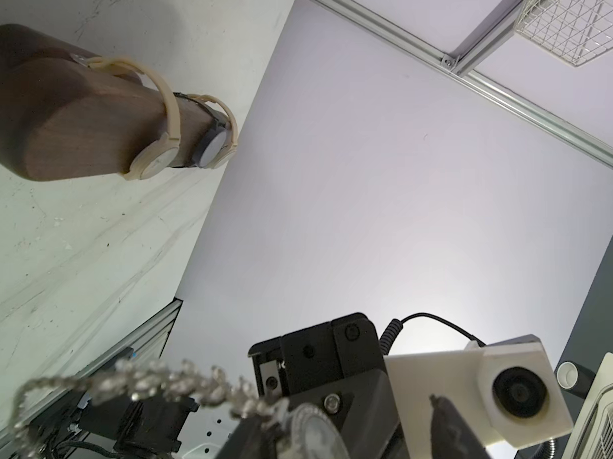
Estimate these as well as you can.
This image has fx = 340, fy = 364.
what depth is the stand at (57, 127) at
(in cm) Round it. 15 centimeters.
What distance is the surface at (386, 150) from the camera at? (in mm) 793 millimeters.
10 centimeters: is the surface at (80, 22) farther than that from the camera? Yes.
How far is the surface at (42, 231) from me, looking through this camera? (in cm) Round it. 31 centimeters.
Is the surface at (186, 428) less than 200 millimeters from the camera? No.
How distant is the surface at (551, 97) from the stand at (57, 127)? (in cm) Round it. 87 centimeters.
